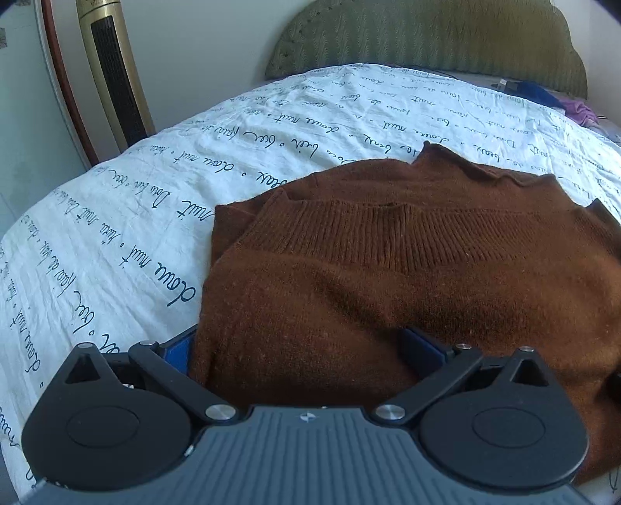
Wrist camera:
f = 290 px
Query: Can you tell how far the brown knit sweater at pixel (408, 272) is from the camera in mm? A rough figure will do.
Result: 164 millimetres
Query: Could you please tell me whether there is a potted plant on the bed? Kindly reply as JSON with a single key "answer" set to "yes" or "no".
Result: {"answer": "no"}
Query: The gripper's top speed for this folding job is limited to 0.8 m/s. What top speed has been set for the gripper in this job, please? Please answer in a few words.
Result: 0.8 m/s
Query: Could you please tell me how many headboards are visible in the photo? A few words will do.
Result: One headboard
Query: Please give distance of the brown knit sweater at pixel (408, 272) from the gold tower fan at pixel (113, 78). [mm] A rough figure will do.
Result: 880 millimetres
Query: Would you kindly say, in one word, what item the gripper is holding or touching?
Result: Sweater
